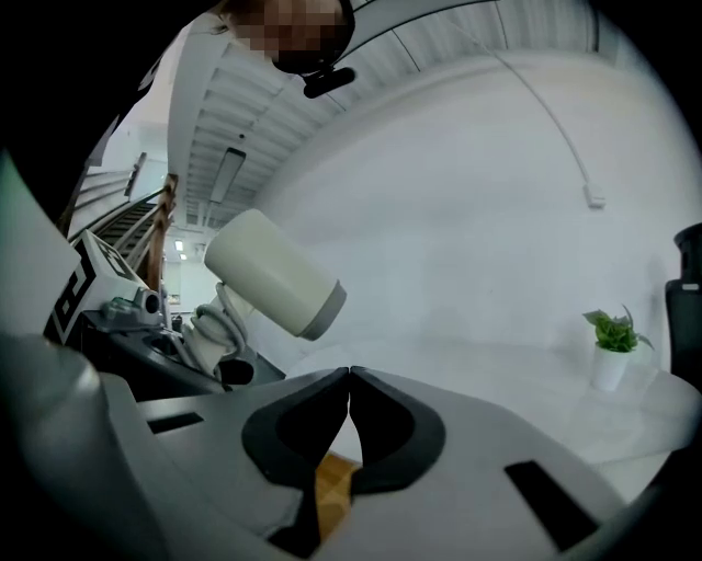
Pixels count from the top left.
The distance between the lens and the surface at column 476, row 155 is 59.8 centimetres.
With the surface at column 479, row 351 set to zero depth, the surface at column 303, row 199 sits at 99.4 centimetres.
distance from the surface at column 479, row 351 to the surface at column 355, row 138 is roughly 168.4 centimetres
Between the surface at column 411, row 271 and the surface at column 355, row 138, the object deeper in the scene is the surface at column 355, row 138.
